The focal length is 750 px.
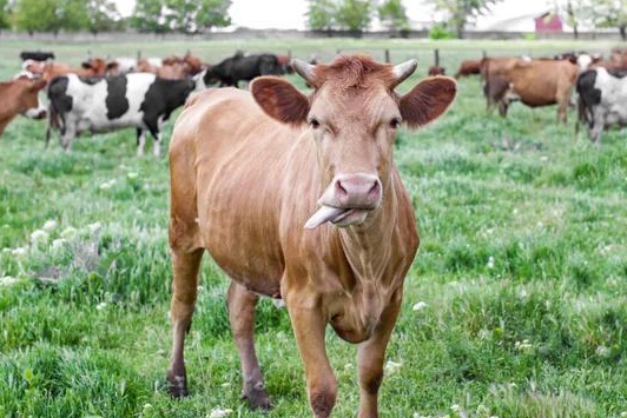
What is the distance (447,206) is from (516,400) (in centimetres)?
419

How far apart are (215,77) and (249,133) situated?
20.2 metres

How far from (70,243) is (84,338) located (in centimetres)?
123

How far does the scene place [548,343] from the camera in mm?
4241

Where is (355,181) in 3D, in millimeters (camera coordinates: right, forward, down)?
(145, 2596, -94)

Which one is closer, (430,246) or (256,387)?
(256,387)

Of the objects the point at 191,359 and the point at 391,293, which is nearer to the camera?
the point at 391,293

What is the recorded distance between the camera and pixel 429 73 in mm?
26799

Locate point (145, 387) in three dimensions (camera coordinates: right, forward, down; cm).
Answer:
(-89, 394, 95)

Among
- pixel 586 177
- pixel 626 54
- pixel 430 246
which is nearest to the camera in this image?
pixel 430 246

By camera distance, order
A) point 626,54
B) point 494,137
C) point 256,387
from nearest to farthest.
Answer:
point 256,387 < point 494,137 < point 626,54

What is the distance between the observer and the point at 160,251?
559 centimetres

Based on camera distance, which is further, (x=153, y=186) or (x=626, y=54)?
(x=626, y=54)

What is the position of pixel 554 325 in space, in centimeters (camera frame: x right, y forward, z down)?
(140, 437, 68)

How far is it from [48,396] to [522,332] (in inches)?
102

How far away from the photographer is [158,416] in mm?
3696

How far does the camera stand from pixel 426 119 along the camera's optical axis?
3.28 metres

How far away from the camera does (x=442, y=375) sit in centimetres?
402

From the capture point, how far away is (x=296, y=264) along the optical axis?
10.7ft

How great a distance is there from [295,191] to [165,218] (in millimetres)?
4080

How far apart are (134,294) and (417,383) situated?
2165 mm

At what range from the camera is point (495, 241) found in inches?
232

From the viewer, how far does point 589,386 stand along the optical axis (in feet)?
12.2
